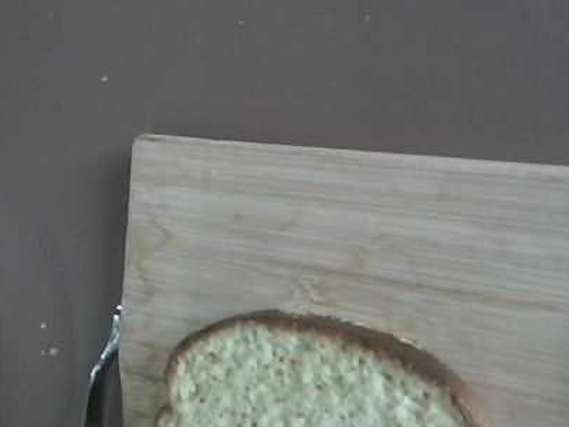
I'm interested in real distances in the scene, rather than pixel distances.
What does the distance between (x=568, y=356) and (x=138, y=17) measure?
0.20 meters

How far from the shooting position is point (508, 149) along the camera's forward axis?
199 mm

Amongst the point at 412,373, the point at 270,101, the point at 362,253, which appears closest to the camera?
the point at 412,373

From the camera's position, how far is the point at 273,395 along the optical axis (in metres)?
0.20

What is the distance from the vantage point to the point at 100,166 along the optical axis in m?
0.27

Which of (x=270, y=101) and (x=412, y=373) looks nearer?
(x=412, y=373)

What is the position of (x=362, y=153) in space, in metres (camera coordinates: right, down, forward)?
(0.024, -0.019, 0.203)

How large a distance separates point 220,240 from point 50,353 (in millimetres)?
108

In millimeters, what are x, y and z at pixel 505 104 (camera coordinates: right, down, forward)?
(69, -34, 199)

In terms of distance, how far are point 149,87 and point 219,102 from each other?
0.106 ft

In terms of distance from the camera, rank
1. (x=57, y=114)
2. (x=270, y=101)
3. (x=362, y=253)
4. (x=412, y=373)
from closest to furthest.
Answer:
(x=412, y=373) → (x=362, y=253) → (x=270, y=101) → (x=57, y=114)

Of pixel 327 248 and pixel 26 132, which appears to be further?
pixel 26 132

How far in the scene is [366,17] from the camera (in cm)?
21.8

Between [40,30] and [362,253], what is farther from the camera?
[40,30]

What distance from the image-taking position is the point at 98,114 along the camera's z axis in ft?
0.88

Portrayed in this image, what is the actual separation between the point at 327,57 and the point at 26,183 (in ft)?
0.48

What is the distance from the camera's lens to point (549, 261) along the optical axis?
179mm

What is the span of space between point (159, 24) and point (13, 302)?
136 mm

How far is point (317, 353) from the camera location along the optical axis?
0.626 feet

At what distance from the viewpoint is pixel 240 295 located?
0.22 metres

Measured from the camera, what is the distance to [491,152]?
0.20 m

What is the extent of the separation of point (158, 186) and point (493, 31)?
0.12 m

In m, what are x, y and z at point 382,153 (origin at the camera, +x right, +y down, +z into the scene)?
(0.030, -0.018, 0.201)
